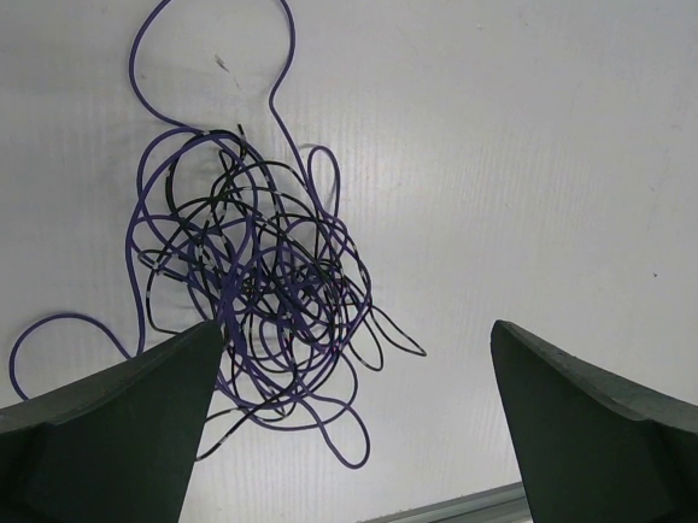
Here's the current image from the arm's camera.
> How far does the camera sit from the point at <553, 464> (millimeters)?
It's roughly 100 millimeters from the lens.
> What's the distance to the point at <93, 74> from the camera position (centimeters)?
About 20 centimeters.
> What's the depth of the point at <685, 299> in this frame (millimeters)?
Looks like 367 millimeters.
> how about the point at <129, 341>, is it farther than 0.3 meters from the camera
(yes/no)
No
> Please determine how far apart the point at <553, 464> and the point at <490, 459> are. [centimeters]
Approximately 26 centimeters.
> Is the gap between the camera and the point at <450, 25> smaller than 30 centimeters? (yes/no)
Yes
